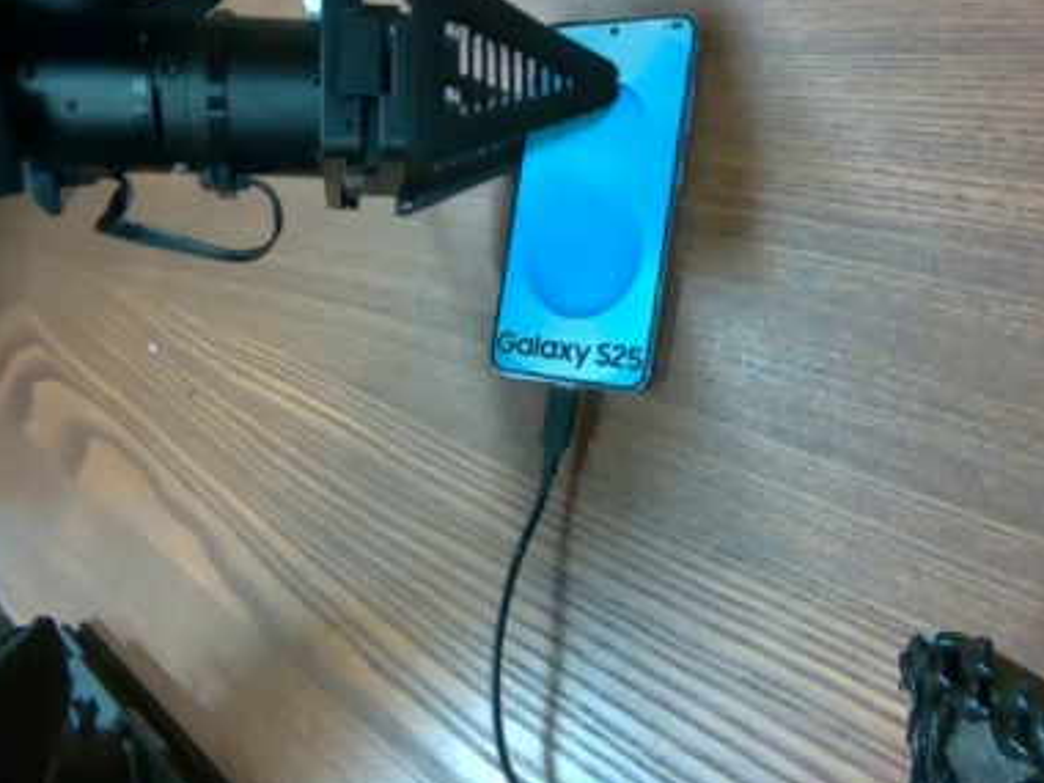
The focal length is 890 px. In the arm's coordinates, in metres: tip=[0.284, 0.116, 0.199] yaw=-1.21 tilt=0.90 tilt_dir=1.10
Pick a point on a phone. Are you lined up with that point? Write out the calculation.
Phone: at (589, 251)
Spot straight below the gripper: (977, 579)
Gap right in the picture ≈ -0.128 m
Gap up in the picture ≈ 0.121 m
Picture right, in the arm's axes = (cos(yaw), sin(yaw)) = (cos(-1.21), sin(-1.21)) = (0.353, -0.936)
Picture up, in the arm's axes = (-sin(yaw), cos(yaw)) = (0.936, 0.353)
Move = gap right * picture right + gap up * picture up = -0.128 * (0.353, -0.936) + 0.121 * (0.936, 0.353) = (0.068, 0.163) m
New position = tip + move = (0.284, 0.116) + (0.068, 0.163) = (0.352, 0.279) m
Length of the move = sqrt(0.068^2 + 0.163^2) = 0.177 m
Lined up (within 0.02 m)? 0.177 >= 0.02, so no
